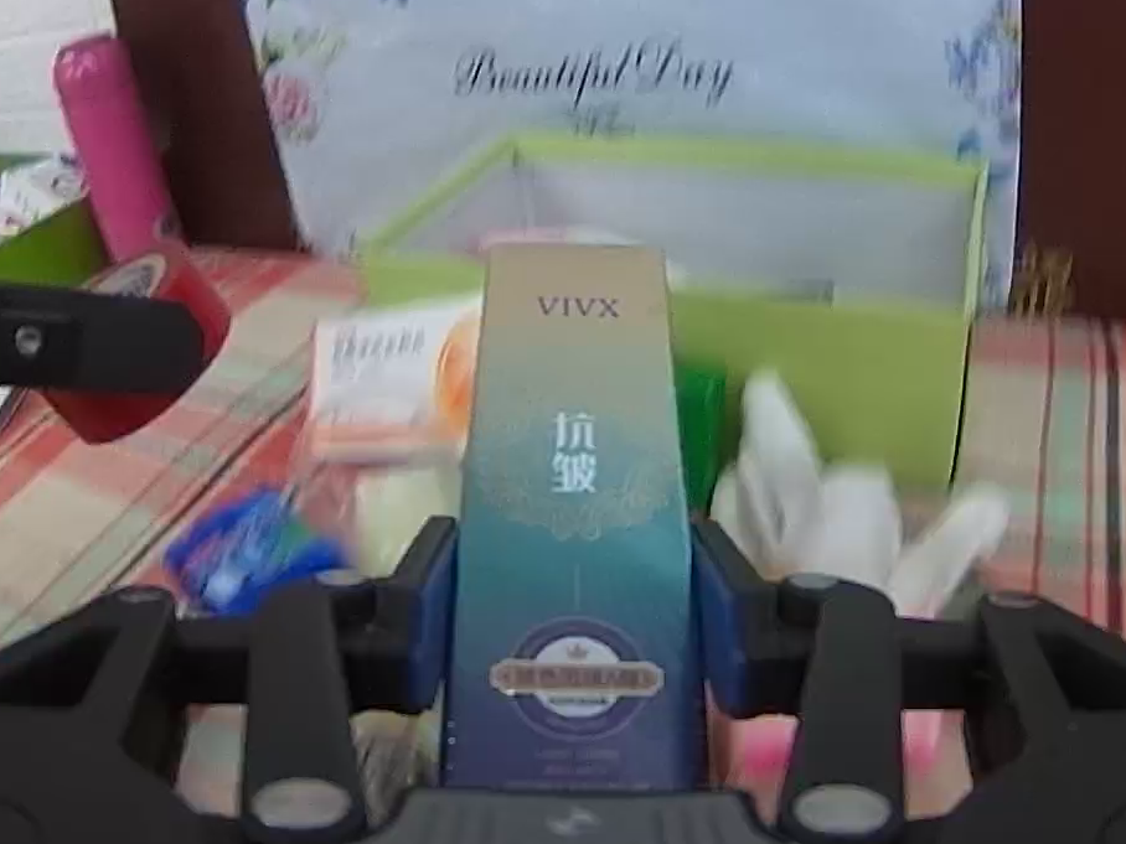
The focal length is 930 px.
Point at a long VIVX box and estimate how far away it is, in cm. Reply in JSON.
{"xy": [569, 640], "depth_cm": 12.0}
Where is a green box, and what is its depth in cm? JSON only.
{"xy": [825, 265], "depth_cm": 48.9}
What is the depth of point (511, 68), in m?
0.53
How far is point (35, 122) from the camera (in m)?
0.78
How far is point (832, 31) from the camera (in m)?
0.45
